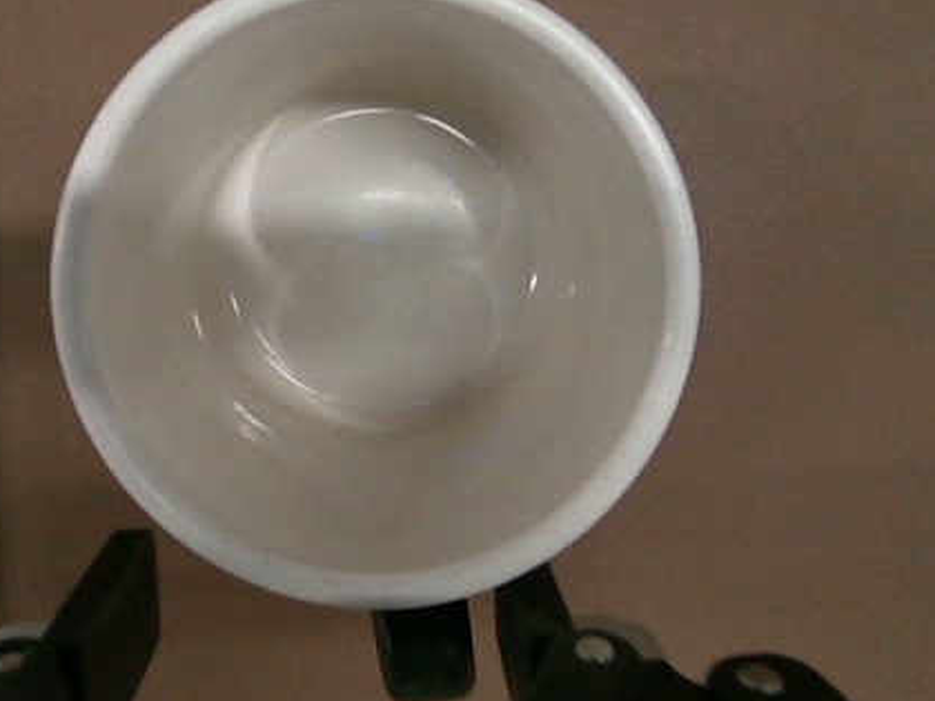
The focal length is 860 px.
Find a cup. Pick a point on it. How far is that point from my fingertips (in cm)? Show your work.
Where the fingertips would meet: at (324, 561), depth ≈ 16.4 cm
Cup: at (372, 265), depth ≈ 20.9 cm
Forward = object depth - fingertip depth = 20.9 - 16.4 = 4.5 cm
Right of the fingertips ≈ 0.9 cm
Down from the fingertips ≈ -5.6 cm
Distance = √(forward² + right² + down²) = √(4.5² + 0.9² + (-5.6)²) = 7.2 cm
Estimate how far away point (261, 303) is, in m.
0.211
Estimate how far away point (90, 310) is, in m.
0.131
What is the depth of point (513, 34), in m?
0.133
